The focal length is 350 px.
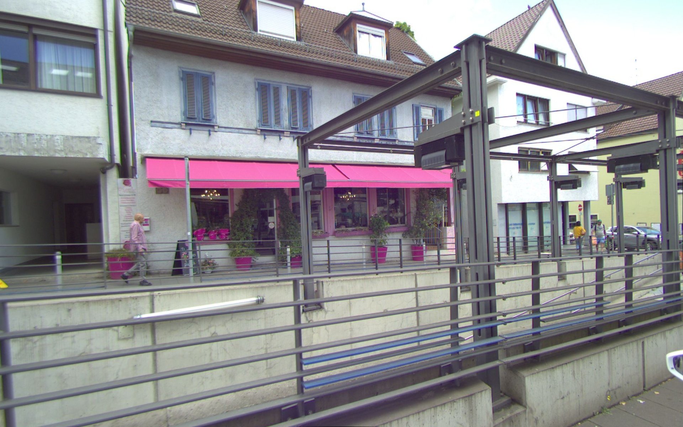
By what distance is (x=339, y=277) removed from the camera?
982 cm

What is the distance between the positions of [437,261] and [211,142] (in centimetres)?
803

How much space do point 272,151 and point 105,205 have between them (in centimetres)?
507

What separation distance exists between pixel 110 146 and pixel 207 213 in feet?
25.6

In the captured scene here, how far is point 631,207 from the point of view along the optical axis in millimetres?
29378

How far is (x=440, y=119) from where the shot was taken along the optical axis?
244cm

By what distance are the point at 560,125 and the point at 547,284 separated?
4.10 metres

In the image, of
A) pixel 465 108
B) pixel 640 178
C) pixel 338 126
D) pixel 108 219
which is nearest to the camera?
pixel 465 108

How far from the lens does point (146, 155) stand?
9946 mm

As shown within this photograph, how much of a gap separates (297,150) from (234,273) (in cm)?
622

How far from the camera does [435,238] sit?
6281 millimetres

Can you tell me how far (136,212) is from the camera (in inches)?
394

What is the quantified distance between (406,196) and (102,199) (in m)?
10.6

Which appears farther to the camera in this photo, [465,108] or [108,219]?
[108,219]

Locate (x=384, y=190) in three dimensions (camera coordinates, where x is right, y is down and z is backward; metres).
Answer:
(1.93, -1.17, -16.97)

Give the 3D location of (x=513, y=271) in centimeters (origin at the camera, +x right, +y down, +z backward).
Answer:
(336, 106, -694)

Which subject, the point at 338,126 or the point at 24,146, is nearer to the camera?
the point at 338,126

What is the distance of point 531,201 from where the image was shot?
19039 mm

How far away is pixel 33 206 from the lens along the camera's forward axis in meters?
12.3

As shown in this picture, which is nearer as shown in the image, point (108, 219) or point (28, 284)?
point (28, 284)

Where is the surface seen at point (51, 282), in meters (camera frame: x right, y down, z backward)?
(-6.96, 1.53, -8.33)

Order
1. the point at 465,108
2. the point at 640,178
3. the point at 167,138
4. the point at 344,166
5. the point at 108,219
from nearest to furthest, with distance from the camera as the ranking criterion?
the point at 465,108 < the point at 640,178 < the point at 108,219 < the point at 167,138 < the point at 344,166

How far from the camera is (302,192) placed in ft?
15.9
